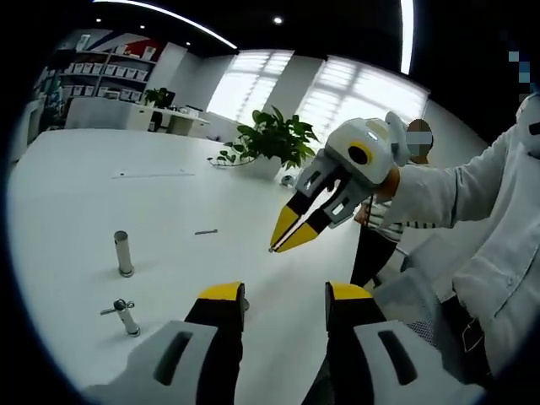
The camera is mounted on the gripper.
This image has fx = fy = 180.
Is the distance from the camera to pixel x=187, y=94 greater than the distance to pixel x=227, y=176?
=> yes
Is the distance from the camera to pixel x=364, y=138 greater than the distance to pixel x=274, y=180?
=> no
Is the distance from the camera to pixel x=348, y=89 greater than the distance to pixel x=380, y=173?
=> yes
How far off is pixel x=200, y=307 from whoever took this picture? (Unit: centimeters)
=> 7.1 centimetres
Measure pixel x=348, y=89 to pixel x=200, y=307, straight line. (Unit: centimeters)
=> 296.5 centimetres
